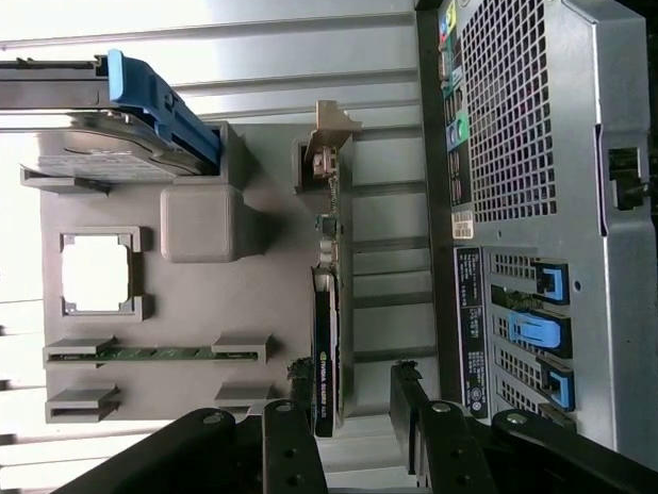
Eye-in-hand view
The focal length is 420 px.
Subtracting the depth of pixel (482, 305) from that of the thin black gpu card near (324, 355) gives -6.3 centimetres.
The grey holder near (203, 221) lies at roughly 15.3 centimetres from the camera.
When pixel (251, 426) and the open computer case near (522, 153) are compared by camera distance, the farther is the open computer case near (522, 153).
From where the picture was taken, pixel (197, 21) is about 29.7 centimetres away.
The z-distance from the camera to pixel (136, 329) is 29.3 centimetres.
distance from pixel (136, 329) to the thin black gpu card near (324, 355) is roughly 15.2 centimetres
